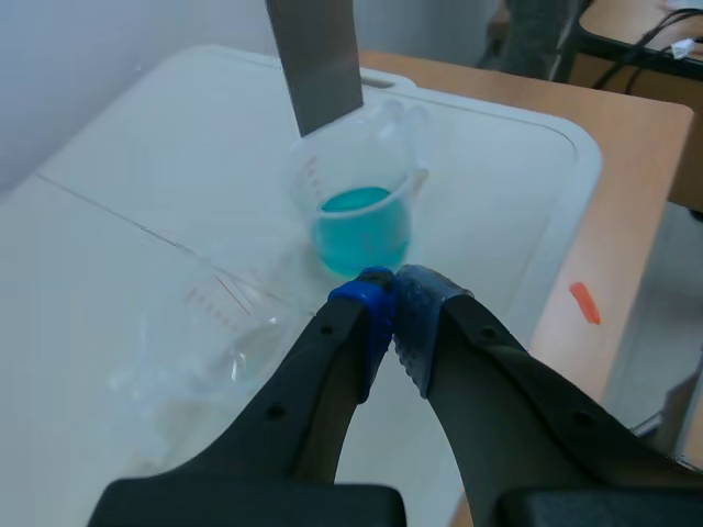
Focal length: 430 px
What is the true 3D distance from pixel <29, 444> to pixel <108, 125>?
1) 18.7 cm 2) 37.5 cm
2
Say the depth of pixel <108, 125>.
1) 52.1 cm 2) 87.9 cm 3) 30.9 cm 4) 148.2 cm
1
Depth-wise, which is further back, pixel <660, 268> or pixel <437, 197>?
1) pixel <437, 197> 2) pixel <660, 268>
2
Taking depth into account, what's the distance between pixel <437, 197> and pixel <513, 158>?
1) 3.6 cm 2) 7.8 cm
2
